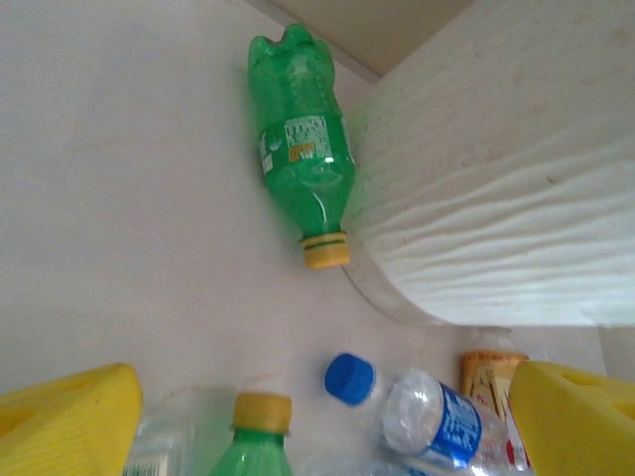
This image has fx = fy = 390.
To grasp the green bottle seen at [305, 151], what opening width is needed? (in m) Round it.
It's about 0.06 m across.
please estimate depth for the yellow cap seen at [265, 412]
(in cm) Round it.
19 cm, roughly.
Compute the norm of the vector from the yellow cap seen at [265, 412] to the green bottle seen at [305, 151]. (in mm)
Roughly 147 mm.
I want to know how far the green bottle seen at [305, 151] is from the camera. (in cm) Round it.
Depth: 24 cm.
